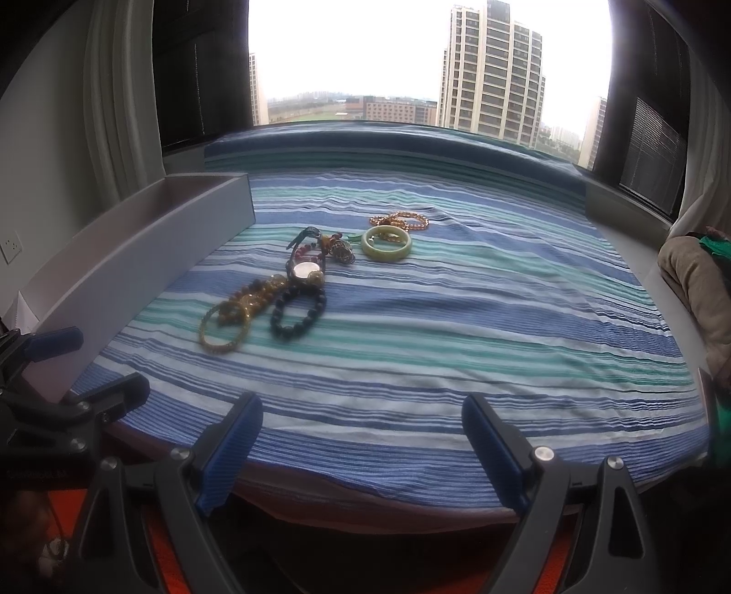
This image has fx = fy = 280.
Determine whether pixel (399, 483) or pixel (429, 188) is closer to the camera. Tell me briefly.
Pixel (399, 483), by the look of it.
Say whether pixel (498, 481) is located less than 40 mm from the camera that shot this. Answer yes or no.
No.
I need the actual distance from pixel (218, 304) to pixel (175, 193), not the on-screen one. Tell me briefly.
approx 431 mm
At what distance from the camera does pixel (293, 214) appear? Tell me briefly.
Looks like 518 mm.
So how far is pixel (429, 188) from pixel (399, 483)? Tell me briefly.
639 mm or so.
Please compute the straight-line distance between pixel (470, 253) and pixel (498, 481). Tell me briefly.
About 407 mm.
Which is the closer of the two, pixel (175, 193) or pixel (470, 253)? Answer in a sentence.
Pixel (470, 253) is nearer the lens.
